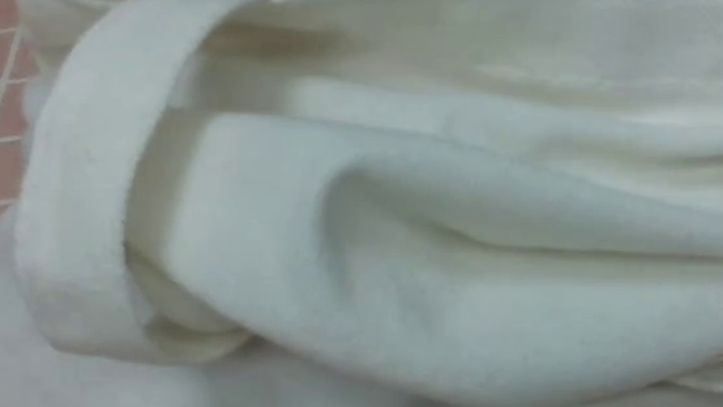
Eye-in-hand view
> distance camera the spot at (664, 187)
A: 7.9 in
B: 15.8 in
A: 7.9 in
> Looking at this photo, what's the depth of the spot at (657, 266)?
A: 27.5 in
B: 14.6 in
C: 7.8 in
C: 7.8 in
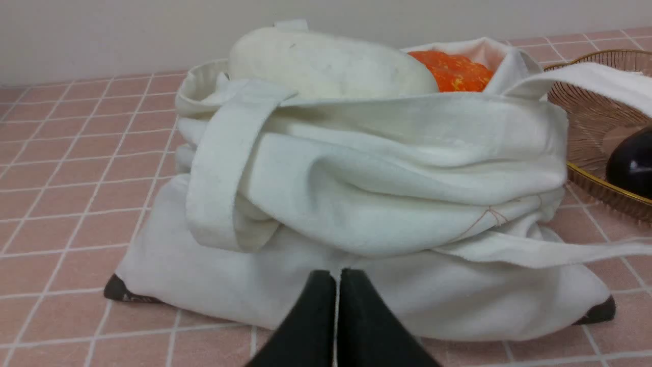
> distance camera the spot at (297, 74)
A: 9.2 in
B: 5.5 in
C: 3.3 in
A: 9.2 in
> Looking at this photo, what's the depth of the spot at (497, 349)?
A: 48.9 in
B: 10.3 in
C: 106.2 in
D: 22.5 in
B: 10.3 in
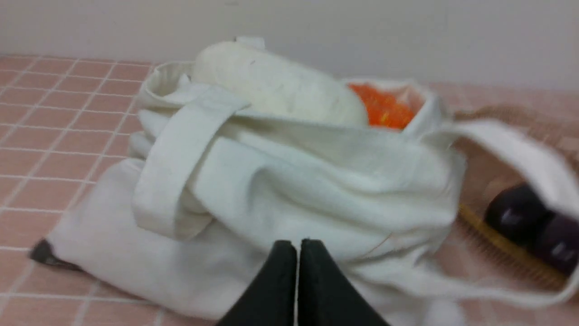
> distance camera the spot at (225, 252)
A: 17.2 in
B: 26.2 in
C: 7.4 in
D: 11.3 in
D: 11.3 in
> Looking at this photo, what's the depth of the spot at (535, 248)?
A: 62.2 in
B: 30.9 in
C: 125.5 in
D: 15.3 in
D: 15.3 in
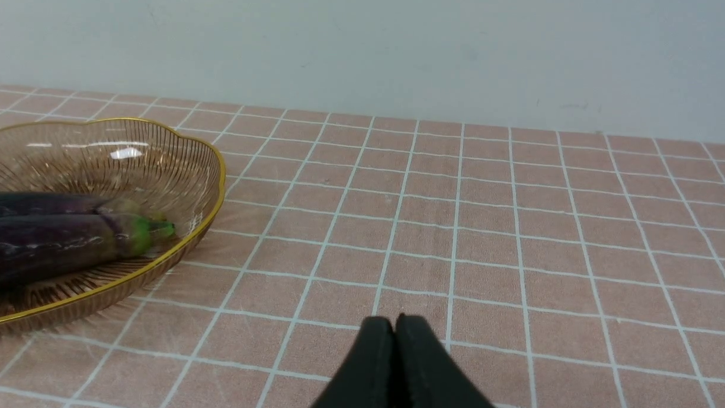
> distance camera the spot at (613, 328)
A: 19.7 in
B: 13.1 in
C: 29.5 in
B: 13.1 in
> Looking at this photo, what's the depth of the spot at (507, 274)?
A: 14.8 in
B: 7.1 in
A: 14.8 in
